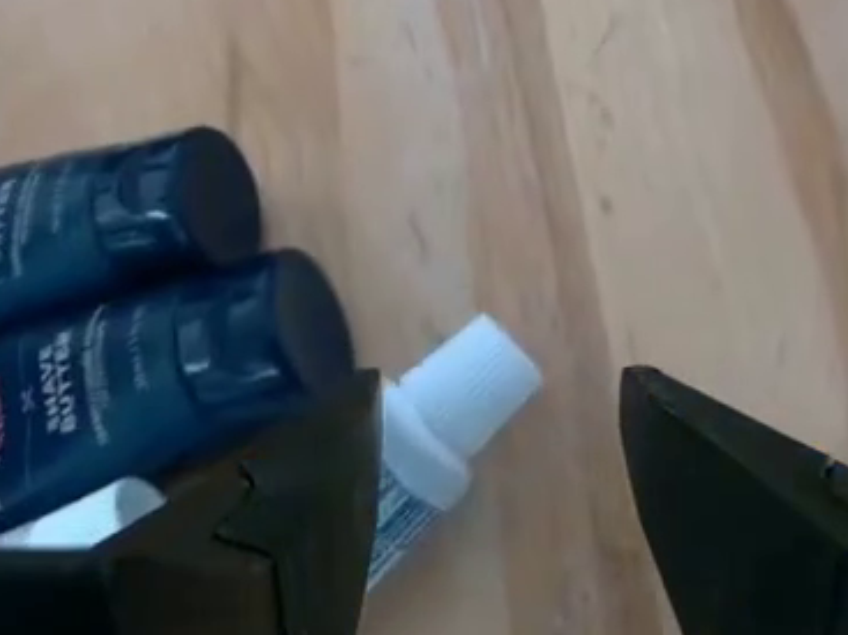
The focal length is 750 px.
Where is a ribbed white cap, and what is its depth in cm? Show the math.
Pixel: (477, 379)
Edges: (428, 424), (515, 345)
Size in pixels = √((515 - 428)² + (424 - 345)²) = 118 px
Physical size ≈ 1.9 cm
Depth = focal length × physical size / size in pixels = 750 × 1.9 / 118 = 12.1 cm
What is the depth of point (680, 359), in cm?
12.8
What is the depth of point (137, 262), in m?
0.13
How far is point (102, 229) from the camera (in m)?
0.14
